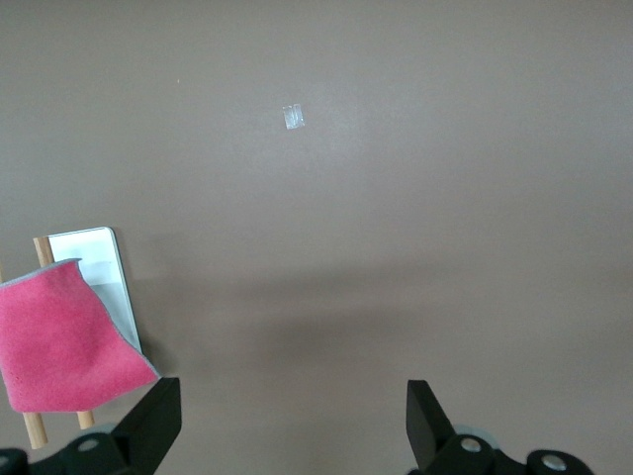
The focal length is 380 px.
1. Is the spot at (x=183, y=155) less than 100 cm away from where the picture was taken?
Yep
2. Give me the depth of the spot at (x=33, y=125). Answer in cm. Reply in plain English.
The camera is separated from the spot at (x=33, y=125) by 52.7 cm.
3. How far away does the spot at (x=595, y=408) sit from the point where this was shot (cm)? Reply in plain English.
The distance from the camera to the spot at (x=595, y=408) is 56.9 cm.
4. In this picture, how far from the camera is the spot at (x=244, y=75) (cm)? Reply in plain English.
The spot at (x=244, y=75) has a depth from the camera of 51.4 cm.
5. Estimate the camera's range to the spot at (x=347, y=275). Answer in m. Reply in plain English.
In this image, the depth of the spot at (x=347, y=275) is roughly 0.548 m.
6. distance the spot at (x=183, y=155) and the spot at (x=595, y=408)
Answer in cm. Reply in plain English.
The 3D distance between the spot at (x=183, y=155) and the spot at (x=595, y=408) comes to 70.7 cm.
